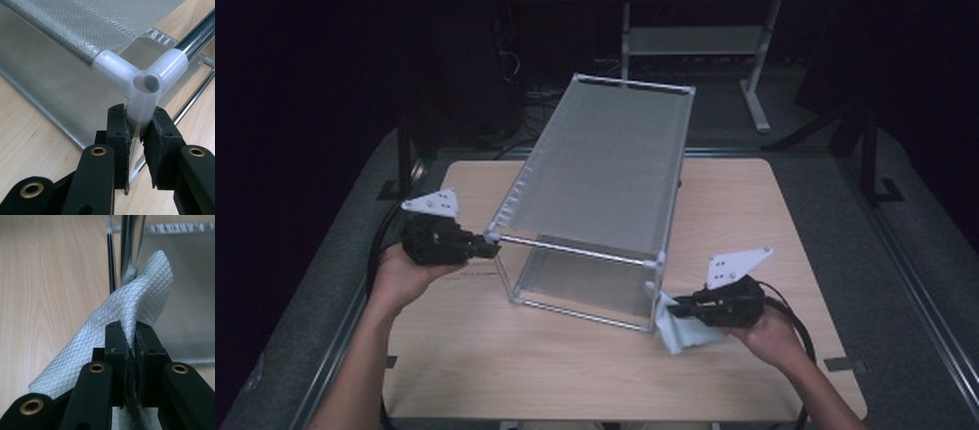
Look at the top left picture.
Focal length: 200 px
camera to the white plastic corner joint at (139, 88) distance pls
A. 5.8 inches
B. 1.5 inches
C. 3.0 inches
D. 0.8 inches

C. 3.0 inches

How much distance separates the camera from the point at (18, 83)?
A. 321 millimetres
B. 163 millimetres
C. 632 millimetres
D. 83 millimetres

A. 321 millimetres

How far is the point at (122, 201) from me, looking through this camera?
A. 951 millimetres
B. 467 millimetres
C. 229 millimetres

C. 229 millimetres

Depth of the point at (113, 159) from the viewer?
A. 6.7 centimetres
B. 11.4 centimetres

A. 6.7 centimetres

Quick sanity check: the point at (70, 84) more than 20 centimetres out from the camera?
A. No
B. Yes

B. Yes

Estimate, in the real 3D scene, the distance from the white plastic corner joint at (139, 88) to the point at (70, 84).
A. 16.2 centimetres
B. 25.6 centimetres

B. 25.6 centimetres

